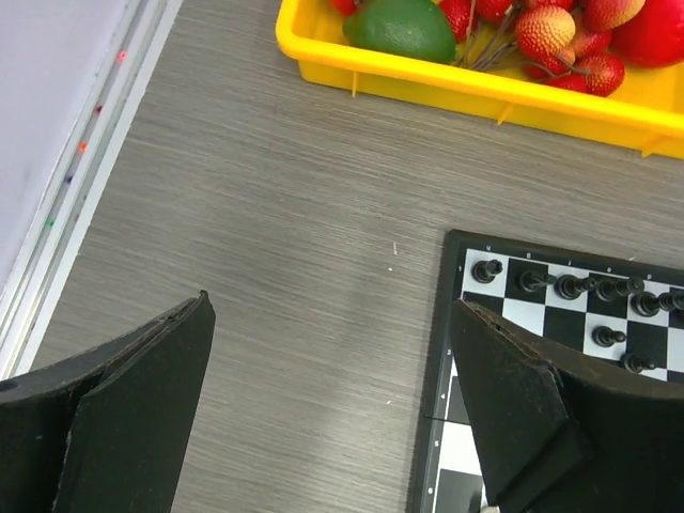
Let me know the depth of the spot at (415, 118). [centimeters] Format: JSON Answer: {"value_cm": 35.5}
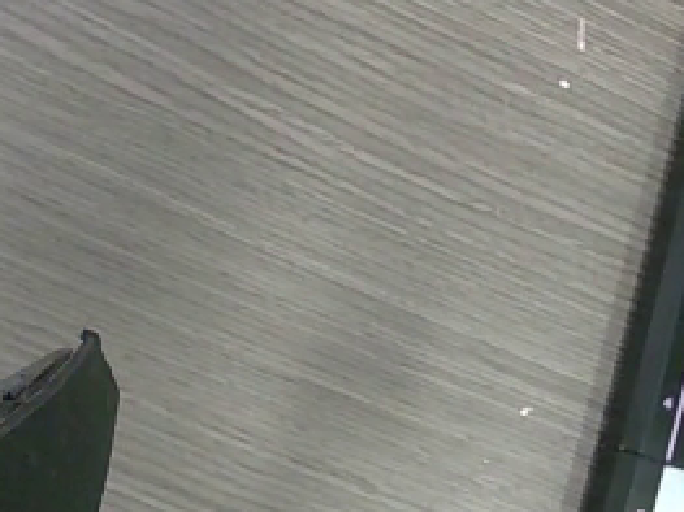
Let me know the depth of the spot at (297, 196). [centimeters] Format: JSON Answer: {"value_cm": 29.7}
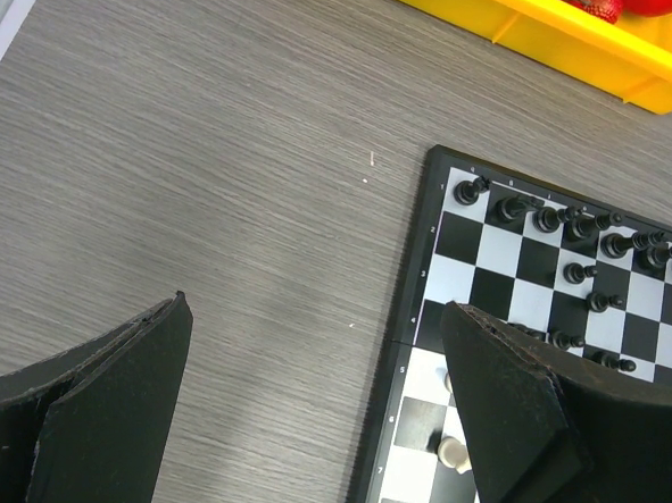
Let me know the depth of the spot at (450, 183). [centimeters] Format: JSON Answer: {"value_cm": 31.2}
